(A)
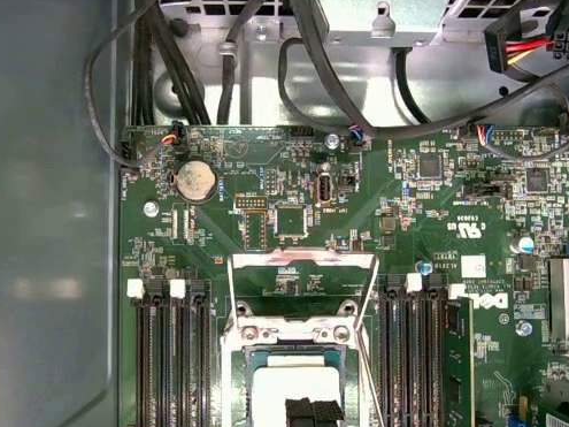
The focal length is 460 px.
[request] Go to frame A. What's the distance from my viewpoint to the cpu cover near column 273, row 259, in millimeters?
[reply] 234mm
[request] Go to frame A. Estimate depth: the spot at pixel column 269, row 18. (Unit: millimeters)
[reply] 257mm
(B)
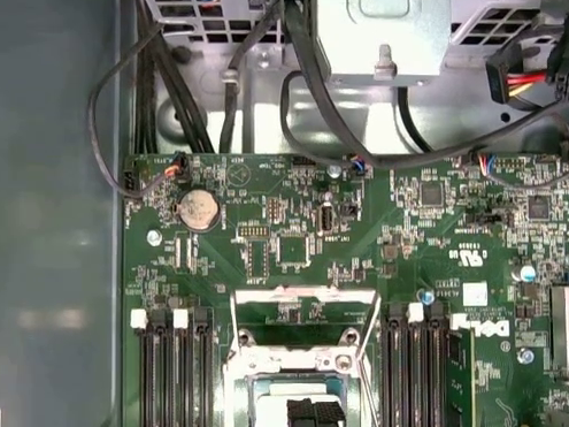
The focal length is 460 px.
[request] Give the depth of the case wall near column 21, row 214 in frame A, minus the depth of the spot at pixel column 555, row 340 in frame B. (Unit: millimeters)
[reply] -85mm
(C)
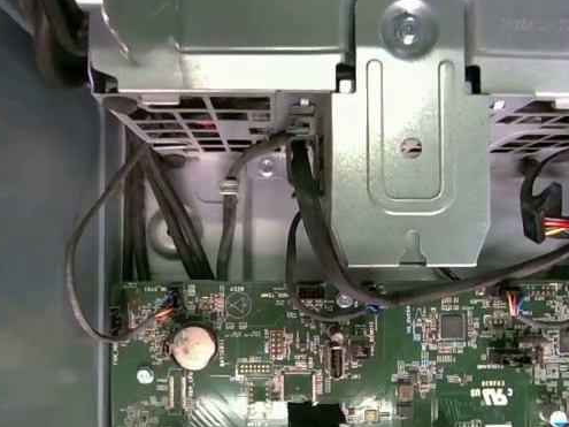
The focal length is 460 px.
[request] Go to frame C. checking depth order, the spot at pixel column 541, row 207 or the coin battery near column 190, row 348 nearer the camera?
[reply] The spot at pixel column 541, row 207
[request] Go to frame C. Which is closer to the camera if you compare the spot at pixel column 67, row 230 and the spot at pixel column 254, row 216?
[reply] The spot at pixel column 67, row 230
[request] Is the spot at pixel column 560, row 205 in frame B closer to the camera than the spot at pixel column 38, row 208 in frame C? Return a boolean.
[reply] False
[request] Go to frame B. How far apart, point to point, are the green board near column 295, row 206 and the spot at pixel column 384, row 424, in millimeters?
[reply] 122mm
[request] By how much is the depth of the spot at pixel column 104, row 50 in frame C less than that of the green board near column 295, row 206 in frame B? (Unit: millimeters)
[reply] 101mm
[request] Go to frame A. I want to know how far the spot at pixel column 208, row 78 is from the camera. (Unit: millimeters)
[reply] 263mm
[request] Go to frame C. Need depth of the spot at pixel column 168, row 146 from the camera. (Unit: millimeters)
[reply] 212mm
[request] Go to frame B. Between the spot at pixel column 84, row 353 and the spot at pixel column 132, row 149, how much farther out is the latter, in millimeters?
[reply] 60mm
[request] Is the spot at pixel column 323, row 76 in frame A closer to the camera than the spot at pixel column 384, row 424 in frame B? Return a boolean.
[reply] True
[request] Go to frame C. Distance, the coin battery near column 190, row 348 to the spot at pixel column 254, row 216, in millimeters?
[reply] 71mm
